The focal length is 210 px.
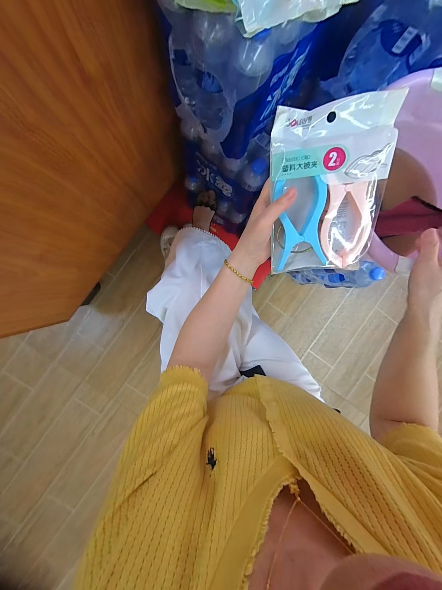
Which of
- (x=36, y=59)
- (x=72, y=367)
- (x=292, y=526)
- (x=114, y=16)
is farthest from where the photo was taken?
(x=72, y=367)

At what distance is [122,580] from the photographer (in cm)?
14.9

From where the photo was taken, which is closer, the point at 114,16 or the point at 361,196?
the point at 361,196

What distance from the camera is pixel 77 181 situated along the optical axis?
0.425m

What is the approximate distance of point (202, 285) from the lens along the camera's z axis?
393 millimetres

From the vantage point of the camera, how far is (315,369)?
3.320 ft

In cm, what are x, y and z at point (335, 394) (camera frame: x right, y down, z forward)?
(55.0, 47.5, 101.8)

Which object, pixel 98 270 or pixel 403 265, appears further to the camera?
pixel 98 270

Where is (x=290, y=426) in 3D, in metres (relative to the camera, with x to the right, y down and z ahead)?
(0.097, 0.183, 0.296)

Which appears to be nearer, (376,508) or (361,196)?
(376,508)

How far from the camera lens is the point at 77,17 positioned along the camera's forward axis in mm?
262

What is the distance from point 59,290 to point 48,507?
1058mm

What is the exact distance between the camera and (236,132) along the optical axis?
0.408 m

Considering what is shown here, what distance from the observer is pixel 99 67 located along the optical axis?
32.2 centimetres

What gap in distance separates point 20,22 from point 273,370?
61.8cm

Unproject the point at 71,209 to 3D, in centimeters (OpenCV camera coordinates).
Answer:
(-32.3, -18.4, 45.9)

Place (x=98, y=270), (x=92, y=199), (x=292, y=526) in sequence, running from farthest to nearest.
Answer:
(x=98, y=270)
(x=92, y=199)
(x=292, y=526)

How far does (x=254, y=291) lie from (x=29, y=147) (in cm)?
81.6

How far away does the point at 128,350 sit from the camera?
97.5 centimetres

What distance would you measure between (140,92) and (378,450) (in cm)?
69.3

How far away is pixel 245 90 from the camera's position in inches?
12.28

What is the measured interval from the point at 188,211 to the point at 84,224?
1.492 feet

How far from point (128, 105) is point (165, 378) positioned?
51.7cm
